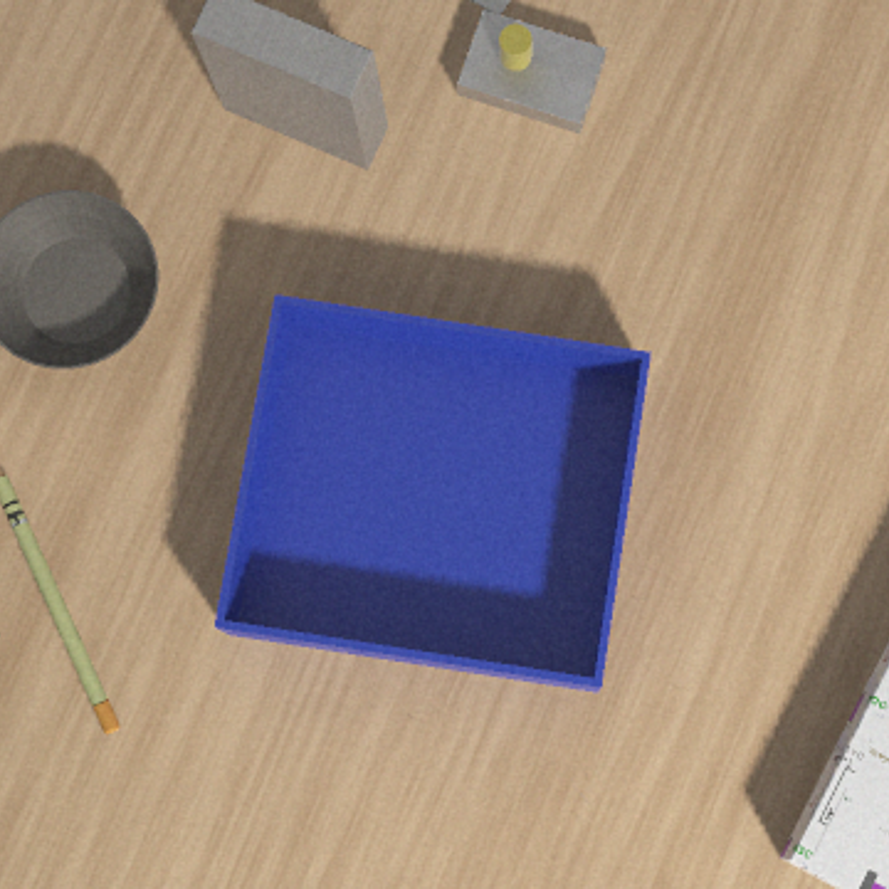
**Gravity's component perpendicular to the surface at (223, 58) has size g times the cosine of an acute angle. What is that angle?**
Roughly 89°

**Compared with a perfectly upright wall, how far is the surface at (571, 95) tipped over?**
Roughly 89°

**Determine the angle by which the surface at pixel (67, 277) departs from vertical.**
Roughly 90°

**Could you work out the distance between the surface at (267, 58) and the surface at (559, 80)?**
Roughly 16 centimetres

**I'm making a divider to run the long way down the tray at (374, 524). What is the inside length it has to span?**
Roughly 17 centimetres

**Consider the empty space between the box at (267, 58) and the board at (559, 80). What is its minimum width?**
Roughly 4 centimetres

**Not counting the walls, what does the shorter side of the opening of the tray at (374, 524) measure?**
Roughly 15 centimetres

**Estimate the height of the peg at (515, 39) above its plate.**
Roughly 2 centimetres

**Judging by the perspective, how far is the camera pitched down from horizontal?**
Roughly 80°

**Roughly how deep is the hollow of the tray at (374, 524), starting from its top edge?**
Roughly 4 centimetres

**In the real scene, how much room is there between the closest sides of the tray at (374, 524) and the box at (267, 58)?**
Roughly 8 centimetres

